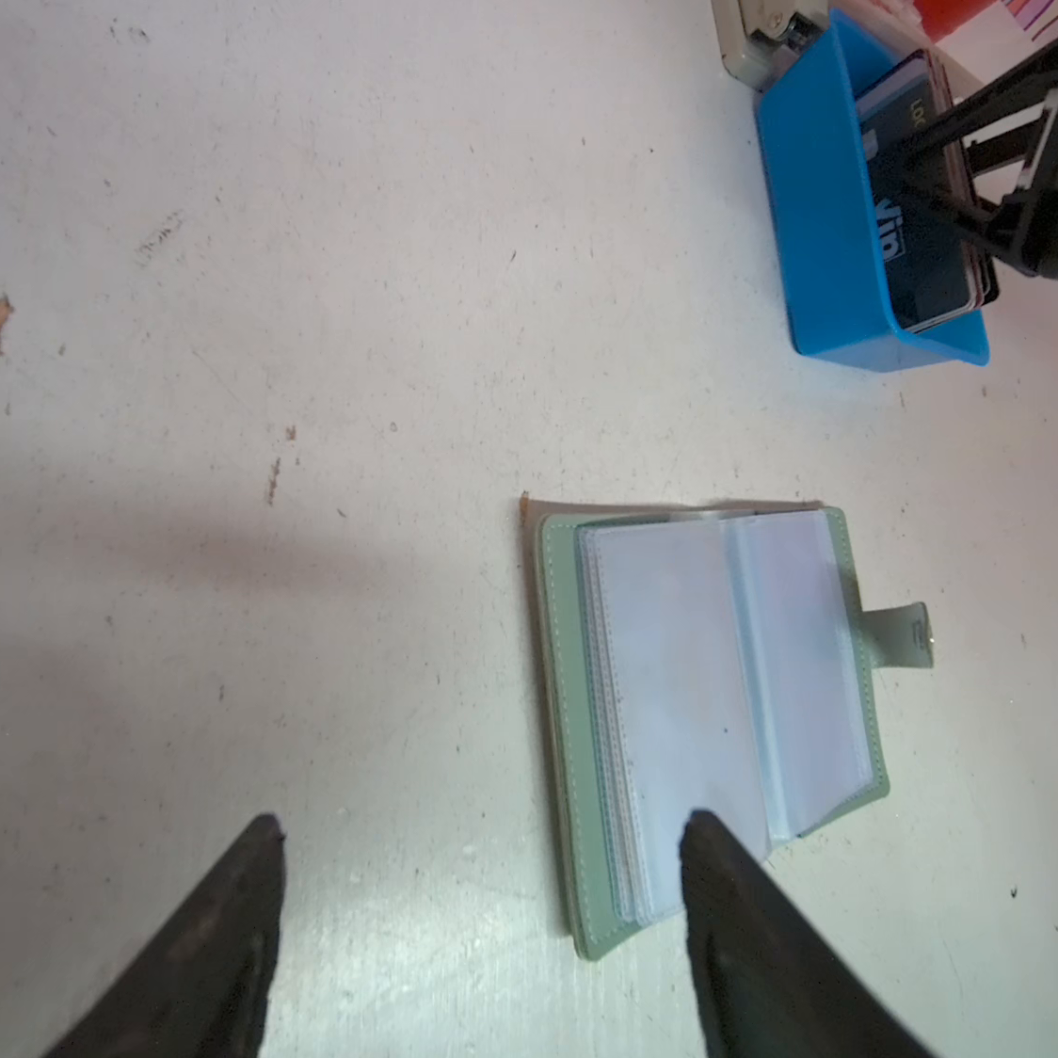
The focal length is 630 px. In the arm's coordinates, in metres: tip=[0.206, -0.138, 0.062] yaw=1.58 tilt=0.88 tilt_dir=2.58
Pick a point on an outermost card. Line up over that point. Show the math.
Outermost card: pixel (919, 250)
Where the gripper would land: (342, 797)
Error right in the image ≈ 0.215 m
Error up in the image ≈ 0.175 m
Image right, in the arm's axes = (cos(yaw), sin(yaw)) = (cos(1.58), sin(1.58)) = (-0.009, 1.000)
Image up, in the arm's axes = (-sin(yaw), cos(yaw)) = (-1.000, -0.009)
Move = error right × image right + error up × image up = 0.215 × (-0.009, 1.000) + 0.175 × (-1.000, -0.009) = (-0.177, 0.213) m
Goal = tip + move = (0.206, -0.138) + (-0.177, 0.213) = (0.029, 0.075) m
Distance to move = √((-0.177)² + 0.213²) = 0.277 m
Lined up already (within 0.02 m)? 0.277 ≥ 0.02, so no
